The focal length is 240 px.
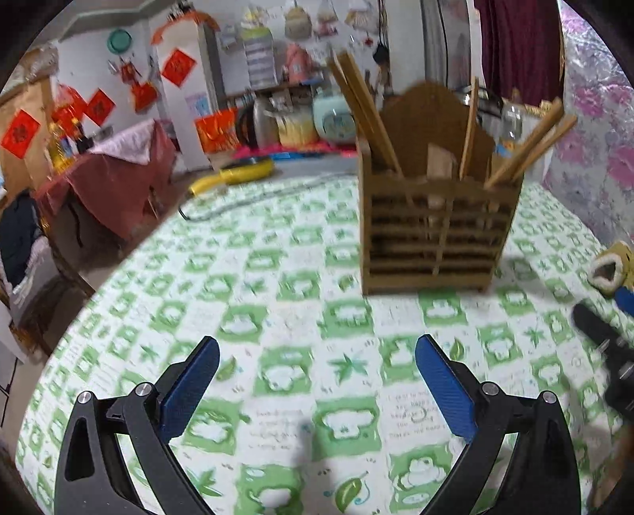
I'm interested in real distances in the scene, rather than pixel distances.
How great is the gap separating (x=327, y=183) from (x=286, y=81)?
1.774 m

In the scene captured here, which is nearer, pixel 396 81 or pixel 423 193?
pixel 423 193

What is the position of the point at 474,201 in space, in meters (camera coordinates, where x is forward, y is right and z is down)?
(0.162, 0.126, -0.055)

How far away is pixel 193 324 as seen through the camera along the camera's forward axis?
0.214 metres

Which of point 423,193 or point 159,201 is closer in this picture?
point 423,193

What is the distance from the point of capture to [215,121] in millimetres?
1506

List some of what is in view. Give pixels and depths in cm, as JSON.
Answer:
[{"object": "worktop", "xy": [301, 277], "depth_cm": 25.7}, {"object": "slatted wooden caddy", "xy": [436, 234], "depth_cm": 18.6}]

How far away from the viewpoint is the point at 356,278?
0.825ft

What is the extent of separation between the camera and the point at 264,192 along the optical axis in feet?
1.576

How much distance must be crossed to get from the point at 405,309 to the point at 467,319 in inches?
2.43

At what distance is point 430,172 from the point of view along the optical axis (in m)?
0.193

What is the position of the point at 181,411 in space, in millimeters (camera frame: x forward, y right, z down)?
(67, -49, 51)

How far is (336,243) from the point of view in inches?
12.00

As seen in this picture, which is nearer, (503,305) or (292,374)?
(292,374)

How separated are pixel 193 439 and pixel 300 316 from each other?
0.462 feet

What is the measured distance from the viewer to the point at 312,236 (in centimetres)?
32.0

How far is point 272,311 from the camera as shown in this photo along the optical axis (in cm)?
22.3

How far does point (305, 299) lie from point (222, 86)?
2.566 metres
